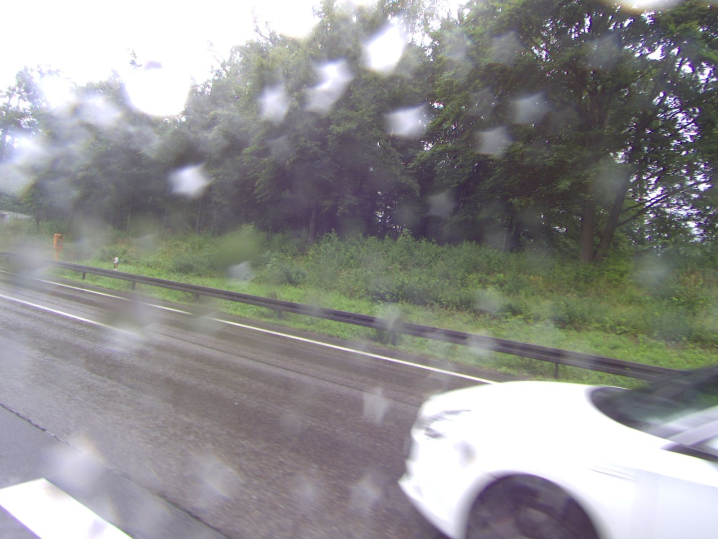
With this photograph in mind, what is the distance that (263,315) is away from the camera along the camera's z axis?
14370mm

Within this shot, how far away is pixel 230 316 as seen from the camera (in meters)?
14.1

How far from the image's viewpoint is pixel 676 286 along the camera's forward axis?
13.4 m

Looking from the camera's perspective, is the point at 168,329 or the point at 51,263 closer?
the point at 168,329

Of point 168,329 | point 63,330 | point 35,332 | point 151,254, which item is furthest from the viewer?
point 151,254

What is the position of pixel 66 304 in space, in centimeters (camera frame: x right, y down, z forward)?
(-747, 85, 1123)

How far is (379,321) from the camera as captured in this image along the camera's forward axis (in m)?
12.0

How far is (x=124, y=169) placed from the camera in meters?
28.9

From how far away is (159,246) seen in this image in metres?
26.2

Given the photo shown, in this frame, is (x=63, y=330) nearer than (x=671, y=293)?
Yes

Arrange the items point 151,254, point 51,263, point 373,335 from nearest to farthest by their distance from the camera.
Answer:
point 373,335, point 51,263, point 151,254

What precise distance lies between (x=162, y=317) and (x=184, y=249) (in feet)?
47.2

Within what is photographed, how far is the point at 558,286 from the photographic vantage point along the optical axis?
1495 cm

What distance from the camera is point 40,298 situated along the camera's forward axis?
38.5ft

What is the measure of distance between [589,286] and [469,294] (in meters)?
4.78

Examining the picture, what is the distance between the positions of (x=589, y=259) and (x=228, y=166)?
19076 mm

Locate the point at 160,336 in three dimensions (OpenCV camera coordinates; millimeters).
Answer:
(-3808, 1238, 8426)

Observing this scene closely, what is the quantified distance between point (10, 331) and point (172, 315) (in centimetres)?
517

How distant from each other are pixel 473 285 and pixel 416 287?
2.32 m

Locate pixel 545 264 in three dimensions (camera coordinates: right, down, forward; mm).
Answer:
(7412, -175, 17758)

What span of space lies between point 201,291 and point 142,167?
17153 mm

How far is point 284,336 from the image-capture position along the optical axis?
11330 mm

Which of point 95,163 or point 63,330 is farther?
point 95,163
